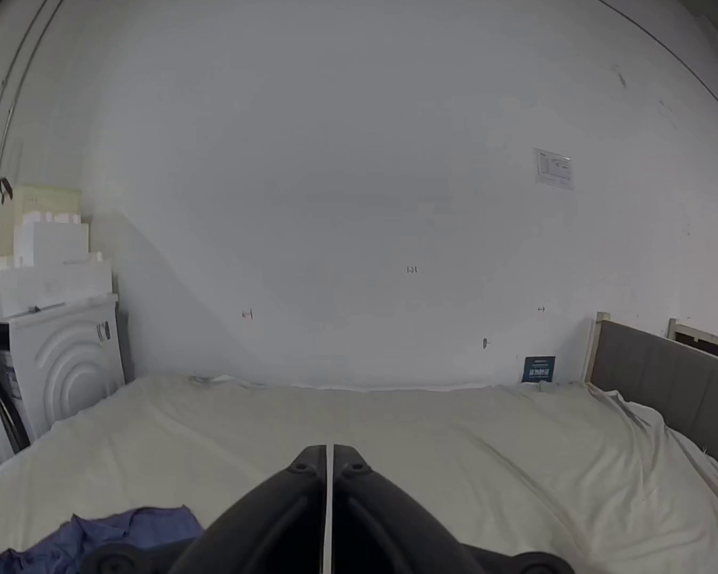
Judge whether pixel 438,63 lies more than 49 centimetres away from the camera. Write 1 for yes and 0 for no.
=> 1
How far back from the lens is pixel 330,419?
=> 83.8 centimetres
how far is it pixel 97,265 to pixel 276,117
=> 97.1 centimetres
